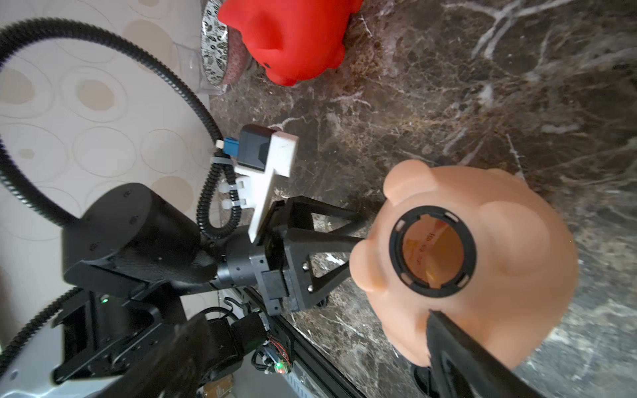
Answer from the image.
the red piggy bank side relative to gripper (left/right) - left
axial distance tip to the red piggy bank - 17.0 cm
